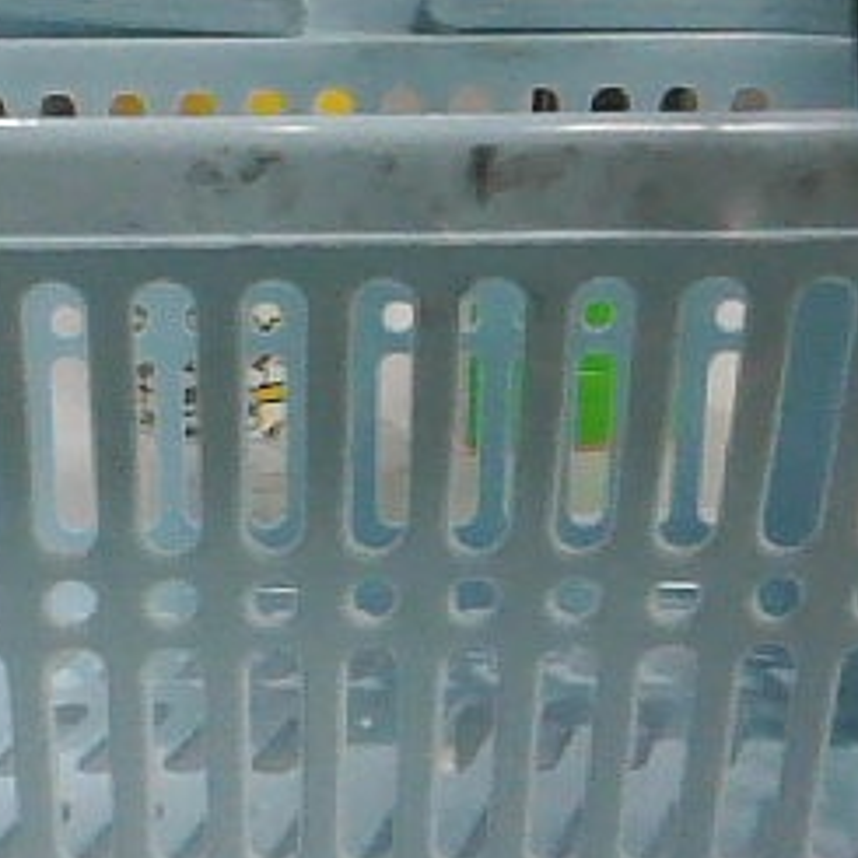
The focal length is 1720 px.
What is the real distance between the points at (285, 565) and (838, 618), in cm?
10.6
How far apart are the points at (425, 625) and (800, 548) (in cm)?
7.1
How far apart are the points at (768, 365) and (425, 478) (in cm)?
6.3
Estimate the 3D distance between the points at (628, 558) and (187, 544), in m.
0.082
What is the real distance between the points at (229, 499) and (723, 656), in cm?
10.0
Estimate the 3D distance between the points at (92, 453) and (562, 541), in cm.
8.8
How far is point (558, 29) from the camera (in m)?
0.471
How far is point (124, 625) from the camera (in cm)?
32.8
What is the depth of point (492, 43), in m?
0.472
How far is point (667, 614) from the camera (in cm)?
32.6
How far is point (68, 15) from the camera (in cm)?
47.3
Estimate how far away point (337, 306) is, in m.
0.298
